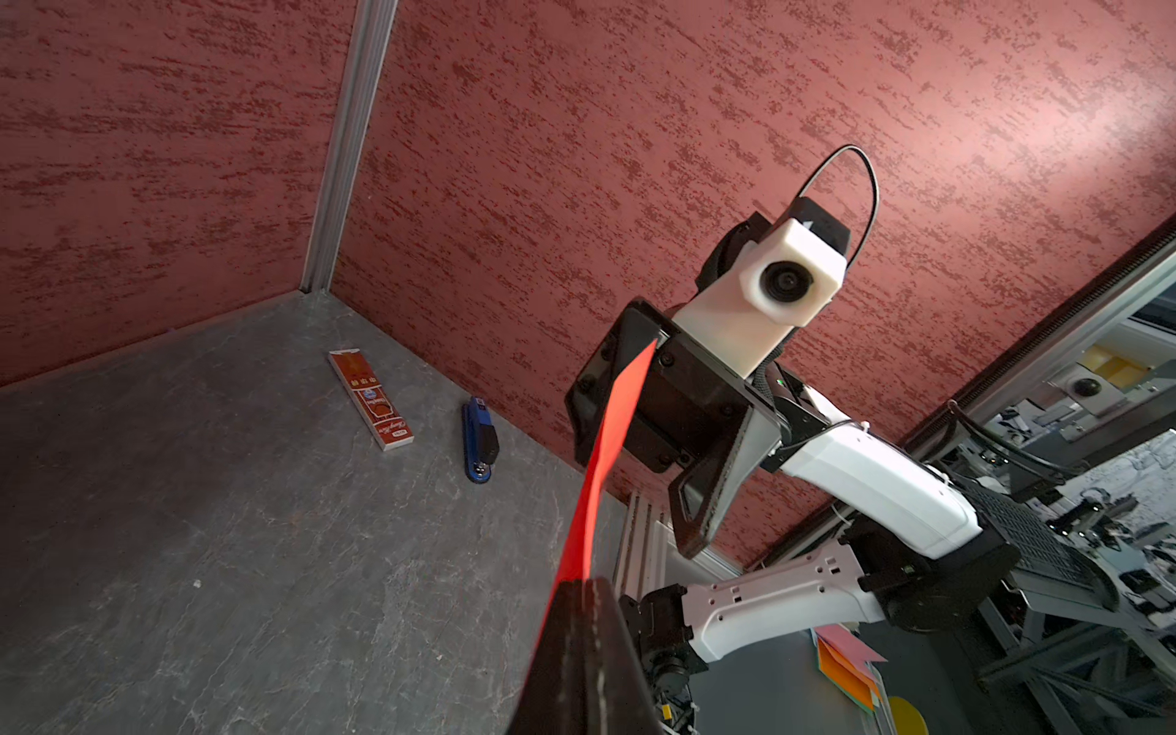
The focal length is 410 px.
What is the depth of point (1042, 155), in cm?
50.2
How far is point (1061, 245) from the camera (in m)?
0.531
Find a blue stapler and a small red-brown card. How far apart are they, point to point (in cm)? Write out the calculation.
Blue stapler: pixel (479, 432), depth: about 67.4 cm
Small red-brown card: pixel (386, 422), depth: about 63.7 cm
Offset across the image: about 13.7 cm
Depth offset = 67.4 - 63.7 = 3.7 cm
Distance = sqrt(offset across the image^2 + depth offset^2) = sqrt(13.7^2 + 3.7^2) = 14.2 cm
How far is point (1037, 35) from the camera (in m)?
0.465
